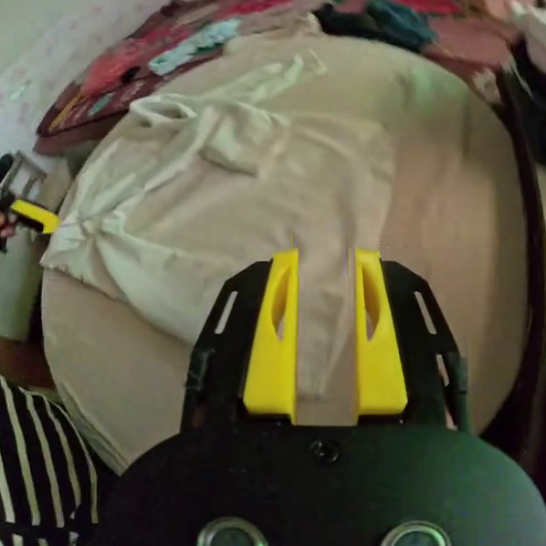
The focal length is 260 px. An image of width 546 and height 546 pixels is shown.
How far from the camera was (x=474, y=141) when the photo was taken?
0.257 m

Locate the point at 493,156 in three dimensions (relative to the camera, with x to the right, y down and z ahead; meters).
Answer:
(0.298, -0.160, 0.242)

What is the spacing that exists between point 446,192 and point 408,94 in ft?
0.685

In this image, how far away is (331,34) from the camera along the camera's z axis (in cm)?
50.8

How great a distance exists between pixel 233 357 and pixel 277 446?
3.2 centimetres

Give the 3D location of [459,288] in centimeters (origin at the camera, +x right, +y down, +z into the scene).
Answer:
(19.1, 1.9, 21.8)

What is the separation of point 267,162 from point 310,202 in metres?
0.097

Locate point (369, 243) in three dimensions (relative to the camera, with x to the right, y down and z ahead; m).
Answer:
(0.103, -0.032, 0.262)

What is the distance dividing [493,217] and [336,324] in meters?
0.228

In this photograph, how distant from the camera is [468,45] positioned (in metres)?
0.395

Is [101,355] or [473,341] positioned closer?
[473,341]

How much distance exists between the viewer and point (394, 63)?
35.4cm

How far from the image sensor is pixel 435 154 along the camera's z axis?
27.0 centimetres

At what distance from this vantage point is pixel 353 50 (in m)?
0.401

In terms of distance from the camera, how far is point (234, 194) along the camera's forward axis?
34.3 centimetres

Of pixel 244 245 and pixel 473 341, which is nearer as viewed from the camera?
pixel 473 341

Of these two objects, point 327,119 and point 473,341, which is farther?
point 327,119

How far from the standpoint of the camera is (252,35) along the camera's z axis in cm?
62.7

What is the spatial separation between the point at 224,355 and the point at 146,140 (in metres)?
0.559

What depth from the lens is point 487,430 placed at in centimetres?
16.7

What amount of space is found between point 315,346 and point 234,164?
0.271 metres
